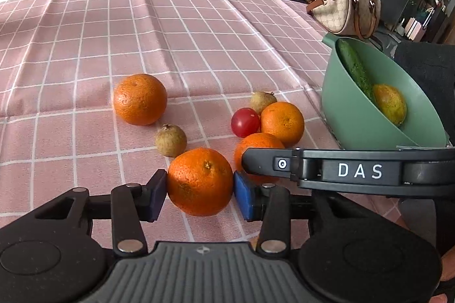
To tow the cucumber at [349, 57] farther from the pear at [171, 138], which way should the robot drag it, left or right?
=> Right.
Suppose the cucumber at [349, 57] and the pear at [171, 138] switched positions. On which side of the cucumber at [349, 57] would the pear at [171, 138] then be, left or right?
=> Right.
